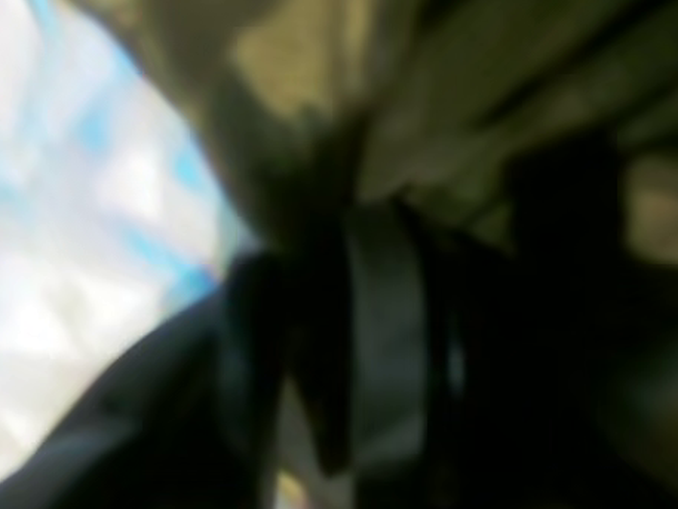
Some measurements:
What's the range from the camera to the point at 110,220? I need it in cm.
10.9 centimeters
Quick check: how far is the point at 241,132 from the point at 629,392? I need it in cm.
5.5 centimeters
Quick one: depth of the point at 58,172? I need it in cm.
11.0 centimeters
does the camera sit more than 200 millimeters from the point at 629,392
nope
